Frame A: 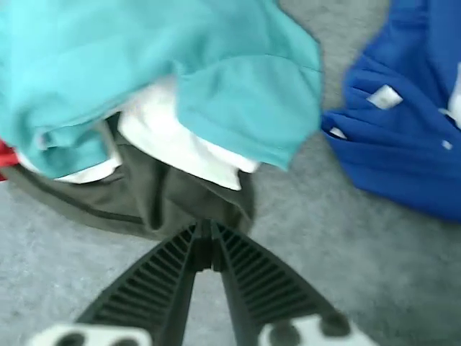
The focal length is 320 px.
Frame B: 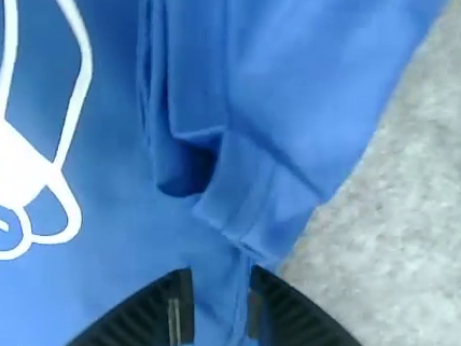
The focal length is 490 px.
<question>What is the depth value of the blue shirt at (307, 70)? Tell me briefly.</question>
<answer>Roughly 0.138 m.</answer>
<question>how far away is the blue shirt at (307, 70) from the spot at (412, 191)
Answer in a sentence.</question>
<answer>I'd say 0.064 m.</answer>
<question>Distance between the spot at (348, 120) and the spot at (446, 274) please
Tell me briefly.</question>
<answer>roughly 0.082 m</answer>
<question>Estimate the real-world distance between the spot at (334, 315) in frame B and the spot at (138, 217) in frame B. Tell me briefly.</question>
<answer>Best guess: 0.088 m.</answer>
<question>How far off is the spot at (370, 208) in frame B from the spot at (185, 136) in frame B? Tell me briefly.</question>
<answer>Roughly 0.074 m in a straight line.</answer>
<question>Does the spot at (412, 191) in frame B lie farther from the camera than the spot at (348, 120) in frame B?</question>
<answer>yes</answer>
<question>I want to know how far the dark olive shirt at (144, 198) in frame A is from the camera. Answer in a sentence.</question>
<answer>The dark olive shirt at (144, 198) in frame A sits about 0.259 m away.</answer>
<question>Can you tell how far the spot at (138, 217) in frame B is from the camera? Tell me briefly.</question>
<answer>Depth: 0.160 m.</answer>
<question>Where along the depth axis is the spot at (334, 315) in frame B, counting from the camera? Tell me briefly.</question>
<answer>Depth: 0.190 m.</answer>
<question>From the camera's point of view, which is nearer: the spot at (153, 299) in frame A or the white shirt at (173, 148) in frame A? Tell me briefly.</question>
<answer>The spot at (153, 299) in frame A, I think.</answer>
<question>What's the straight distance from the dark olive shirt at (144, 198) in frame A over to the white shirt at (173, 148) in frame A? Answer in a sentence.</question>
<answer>The distance is about 0.047 m.</answer>
